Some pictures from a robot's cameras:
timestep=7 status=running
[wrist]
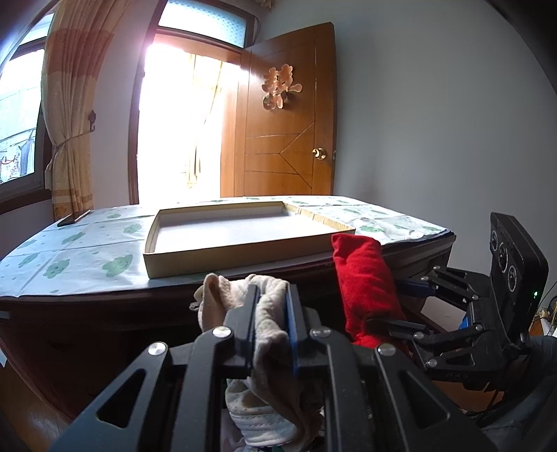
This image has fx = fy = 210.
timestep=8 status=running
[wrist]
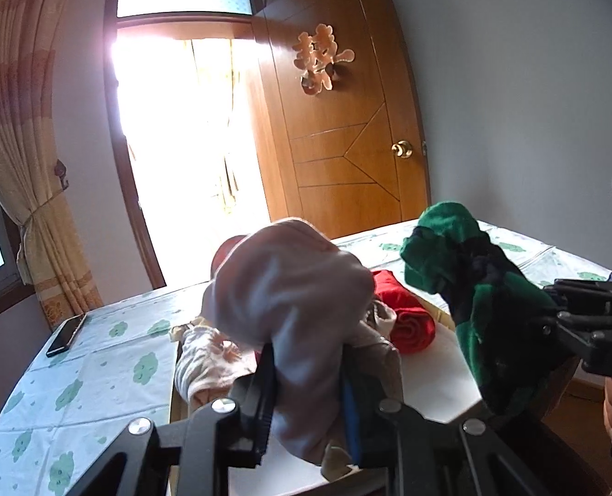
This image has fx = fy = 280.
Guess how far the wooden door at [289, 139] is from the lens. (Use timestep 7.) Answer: About 1201 millimeters.
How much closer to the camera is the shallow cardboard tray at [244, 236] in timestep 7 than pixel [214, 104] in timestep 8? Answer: 1788 millimeters.
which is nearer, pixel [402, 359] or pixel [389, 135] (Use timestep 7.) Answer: Pixel [402, 359].
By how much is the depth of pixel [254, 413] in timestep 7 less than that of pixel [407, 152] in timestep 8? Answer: 866 millimeters.
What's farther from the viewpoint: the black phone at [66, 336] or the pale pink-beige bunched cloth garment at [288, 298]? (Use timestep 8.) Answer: The black phone.
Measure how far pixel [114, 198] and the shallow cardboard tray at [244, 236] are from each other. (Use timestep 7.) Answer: About 1081 millimeters.
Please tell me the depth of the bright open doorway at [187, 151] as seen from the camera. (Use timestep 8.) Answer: About 2169 millimeters.
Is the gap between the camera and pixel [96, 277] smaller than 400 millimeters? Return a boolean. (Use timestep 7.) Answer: True
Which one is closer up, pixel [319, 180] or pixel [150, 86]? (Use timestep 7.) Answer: Pixel [319, 180].
